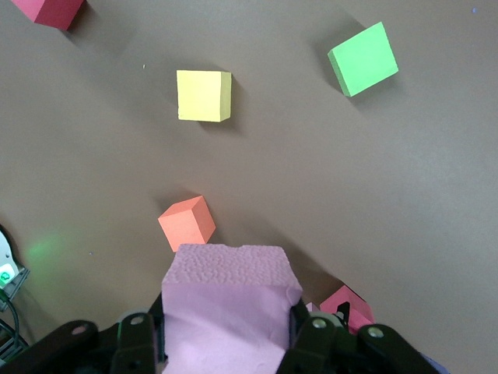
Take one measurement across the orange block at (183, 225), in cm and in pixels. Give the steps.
Physical size ~ 8.1 cm
Opposite edges: (164, 233), (211, 214)
Size in pixels = sqrt((211 - 164)**2 + (233 - 214)**2) = 51 px
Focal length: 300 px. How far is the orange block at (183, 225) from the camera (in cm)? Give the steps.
Distance from the camera = focal length * physical size / size in pixels = 300 * 8.1 / 51 = 47.6 cm
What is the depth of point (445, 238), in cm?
46.0
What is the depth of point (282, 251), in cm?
17.0
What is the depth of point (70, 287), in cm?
62.6
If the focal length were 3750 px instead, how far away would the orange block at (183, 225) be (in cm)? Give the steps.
Distance from the camera = focal length * physical size / size in pixels = 3750 * 8.1 / 51 = 595.6 cm
